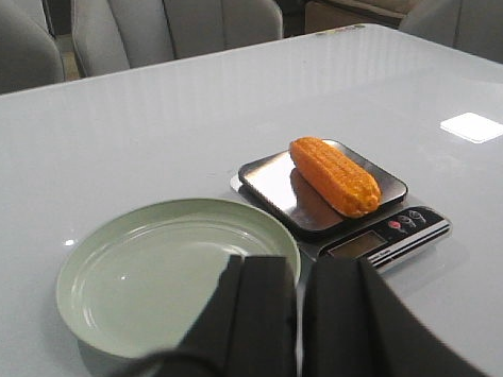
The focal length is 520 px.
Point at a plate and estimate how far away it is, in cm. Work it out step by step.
Pixel: (135, 285)
Edges: (67, 324), (269, 215)
Size in pixels = √((269 - 67)² + (324 - 215)²) = 230 px
Actual size ≈ 19.4 cm
Distance from the camera = focal length · actual size / size in pixels = 520 · 19.4 / 230 = 43.9 cm
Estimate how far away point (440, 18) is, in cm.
113.2
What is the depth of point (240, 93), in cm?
83.1
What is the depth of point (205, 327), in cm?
8.6
